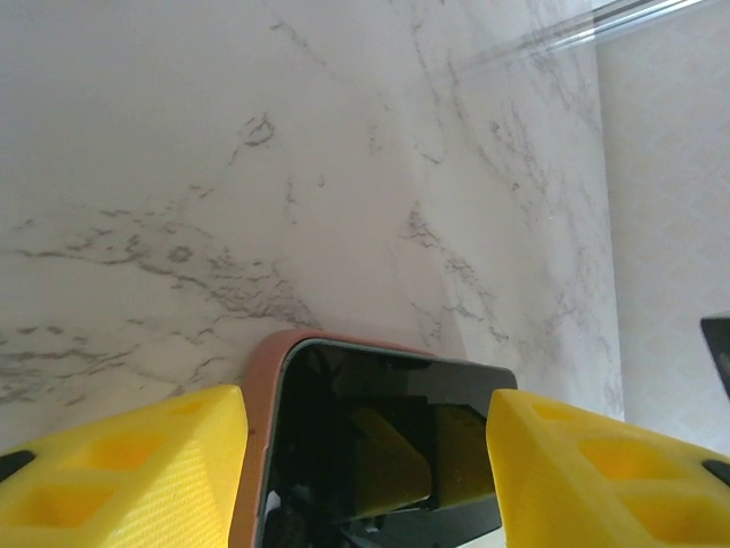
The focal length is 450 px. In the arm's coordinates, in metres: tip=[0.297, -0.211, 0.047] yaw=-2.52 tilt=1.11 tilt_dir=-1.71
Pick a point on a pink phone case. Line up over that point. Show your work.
Pink phone case: at (257, 389)
Where the gripper would land: (283, 402)
Offset right in the image ≈ -0.003 m
Offset up in the image ≈ 0.004 m
Image right, in the arm's axes = (cos(yaw), sin(yaw)) = (cos(-2.52), sin(-2.52)) = (-0.813, -0.582)
Image up, in the arm's axes = (-sin(yaw), cos(yaw)) = (0.582, -0.813)
Move = offset right × image right + offset up × image up = -0.003 × (-0.813, -0.582) + 0.004 × (0.582, -0.813) = (0.005, -0.002) m
Goal = tip + move = (0.297, -0.211) + (0.005, -0.002) = (0.302, -0.213) m
Length of the move = √(0.005² + (-0.002)²) = 0.005 m
Lined up before moving (within 0.02 m)? 0.005 < 0.02, so yes
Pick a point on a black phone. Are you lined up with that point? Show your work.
Black phone: at (388, 458)
Where the gripper would land: (283, 402)
Offset right in the image ≈ 0.048 m
Offset up in the image ≈ -0.021 m
Image right, in the arm's axes = (cos(yaw), sin(yaw)) = (cos(-2.52), sin(-2.52)) = (-0.813, -0.582)
Image up, in the arm's axes = (-sin(yaw), cos(yaw)) = (0.582, -0.813)
Move = offset right × image right + offset up × image up = 0.048 × (-0.813, -0.582) + (-0.021) × (0.582, -0.813) = (-0.051, -0.011) m
Goal = tip + move = (0.297, -0.211) + (-0.051, -0.011) = (0.246, -0.222) m
Length of the move = √((-0.051)² + (-0.011)²) = 0.052 m
Lined up (within 0.02 m)? 0.052 ≥ 0.02, so no
